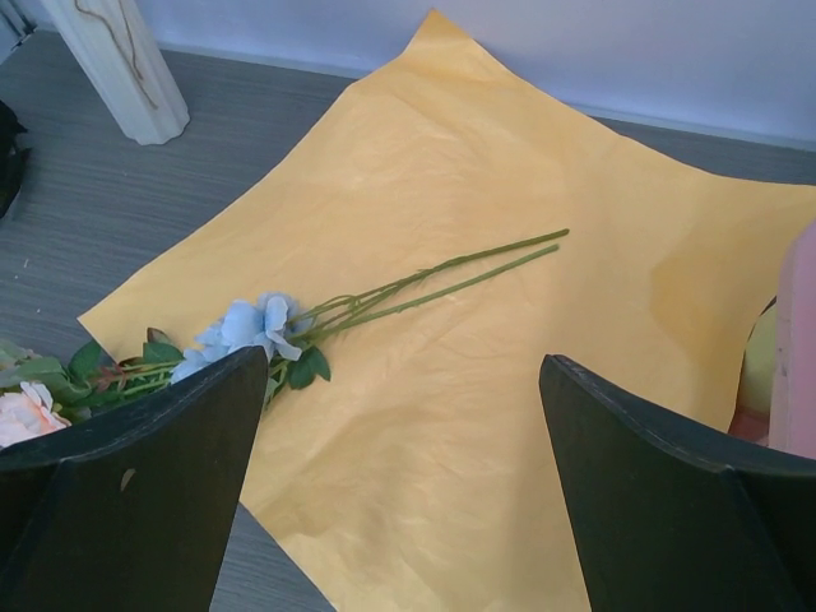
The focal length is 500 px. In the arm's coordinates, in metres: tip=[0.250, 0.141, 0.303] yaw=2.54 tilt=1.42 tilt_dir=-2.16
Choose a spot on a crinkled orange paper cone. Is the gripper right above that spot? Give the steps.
Crinkled orange paper cone: at (403, 478)
Spot straight below the gripper: (423, 511)
Offset right in the picture ~ -0.016 m
Offset up in the picture ~ 0.024 m
Picture right, in the arm's axes = (cos(yaw), sin(yaw)) = (cos(2.54), sin(2.54)) = (-0.824, 0.566)
Picture up, in the arm's axes = (-sin(yaw), cos(yaw)) = (-0.566, -0.824)
Move = offset right * picture right + offset up * picture up = -0.016 * (-0.824, 0.566) + 0.024 * (-0.566, -0.824) = (0.000, -0.029) m
New position = tip + move = (0.250, 0.141) + (0.000, -0.029) = (0.250, 0.112) m
Distance to move = sqrt(0.000**2 + (-0.029)**2) = 0.029 m
Lined up (within 0.02 m)? 0.029 >= 0.02, so no
